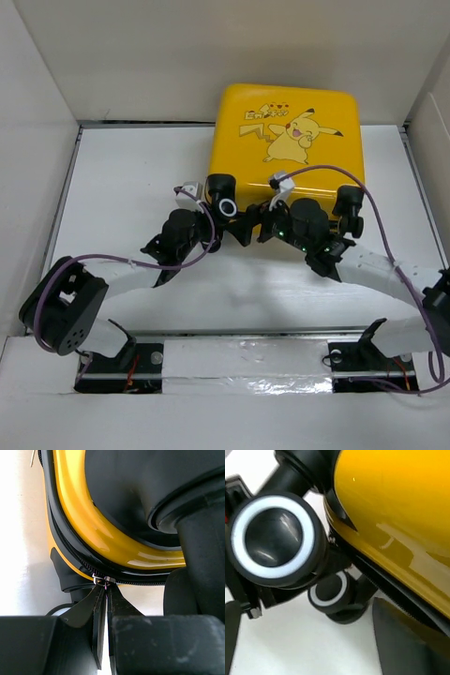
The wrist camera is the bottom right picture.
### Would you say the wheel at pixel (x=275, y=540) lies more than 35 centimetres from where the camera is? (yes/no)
No

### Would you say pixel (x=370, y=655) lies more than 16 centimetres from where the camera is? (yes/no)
Yes

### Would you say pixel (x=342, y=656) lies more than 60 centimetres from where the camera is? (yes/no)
No

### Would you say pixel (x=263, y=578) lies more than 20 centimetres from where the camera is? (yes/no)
No

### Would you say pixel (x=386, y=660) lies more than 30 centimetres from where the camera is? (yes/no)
No

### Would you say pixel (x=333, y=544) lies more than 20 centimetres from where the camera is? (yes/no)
Yes

